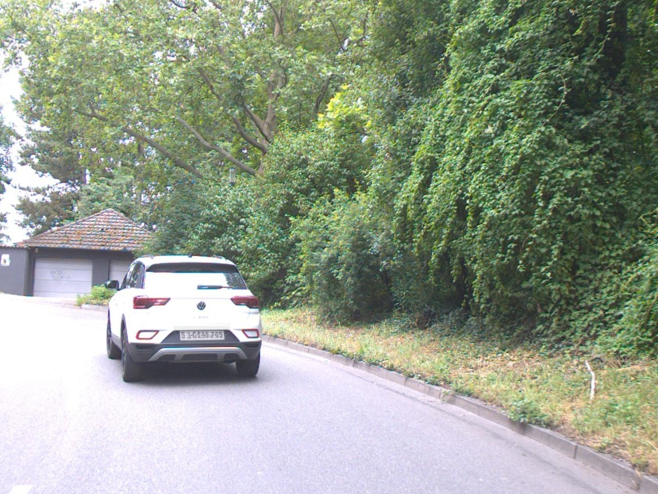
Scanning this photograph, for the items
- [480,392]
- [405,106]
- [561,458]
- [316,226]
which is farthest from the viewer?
[316,226]

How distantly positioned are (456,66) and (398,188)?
7.33 feet

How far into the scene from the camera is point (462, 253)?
1167cm

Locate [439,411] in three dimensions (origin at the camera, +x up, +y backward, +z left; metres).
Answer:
(-1.60, -8.65, -1.13)

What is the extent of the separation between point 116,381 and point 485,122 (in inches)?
227

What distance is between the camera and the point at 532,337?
10.9 meters

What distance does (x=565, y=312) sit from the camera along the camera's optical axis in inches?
419

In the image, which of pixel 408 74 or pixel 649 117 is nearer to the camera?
pixel 649 117

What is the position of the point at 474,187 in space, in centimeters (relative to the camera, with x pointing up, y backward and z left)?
(72, -1075, -184)

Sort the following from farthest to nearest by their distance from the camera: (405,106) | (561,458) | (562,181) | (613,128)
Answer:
1. (405,106)
2. (613,128)
3. (562,181)
4. (561,458)

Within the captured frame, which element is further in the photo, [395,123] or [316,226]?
[316,226]

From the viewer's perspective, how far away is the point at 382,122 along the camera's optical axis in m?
14.8

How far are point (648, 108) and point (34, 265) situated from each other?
32193mm

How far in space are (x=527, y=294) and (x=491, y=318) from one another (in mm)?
1115

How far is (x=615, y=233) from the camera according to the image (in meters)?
10.6

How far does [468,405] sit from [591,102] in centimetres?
428

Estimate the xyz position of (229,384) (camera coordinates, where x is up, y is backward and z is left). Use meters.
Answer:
(-1.65, -10.71, 1.26)

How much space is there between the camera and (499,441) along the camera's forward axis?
735 cm

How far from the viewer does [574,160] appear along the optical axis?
1025cm

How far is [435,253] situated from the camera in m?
12.2

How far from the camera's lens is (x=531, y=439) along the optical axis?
7.25 m

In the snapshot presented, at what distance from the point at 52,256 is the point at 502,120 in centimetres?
3078

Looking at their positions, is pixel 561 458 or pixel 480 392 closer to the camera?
pixel 561 458
